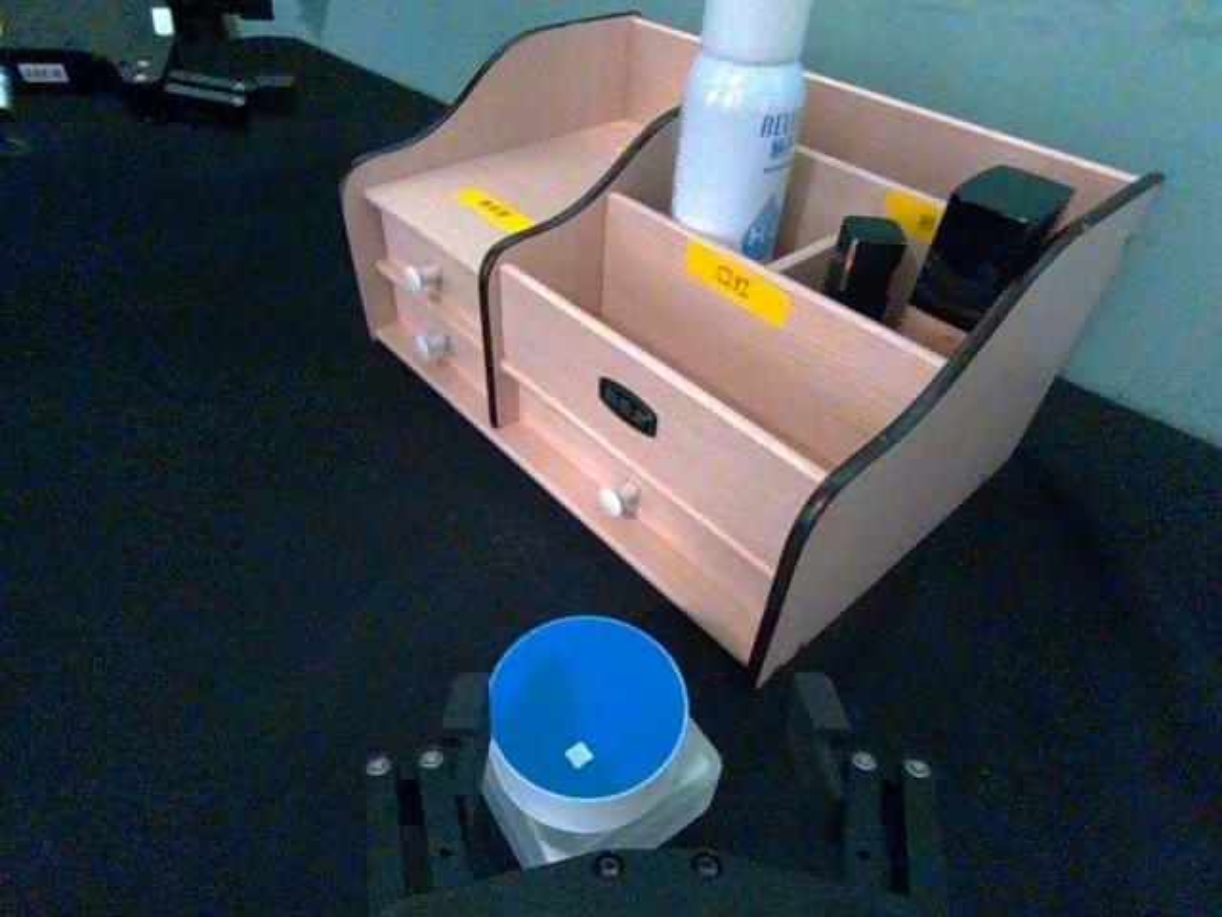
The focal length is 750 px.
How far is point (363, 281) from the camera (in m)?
0.384
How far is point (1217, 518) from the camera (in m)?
0.332
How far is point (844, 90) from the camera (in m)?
0.333
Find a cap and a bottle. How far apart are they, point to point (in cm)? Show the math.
Cap: pixel (745, 29), depth ≈ 24.6 cm
Bottle: pixel (745, 100), depth ≈ 25.8 cm
Gap in the image plane ≈ 1.8 cm
Depth gap = 25.8 - 24.6 = 1.2 cm
Straight-line distance = √(gap in the image plane² + depth gap²) = √(1.8² + 1.2²) = 2.2 cm
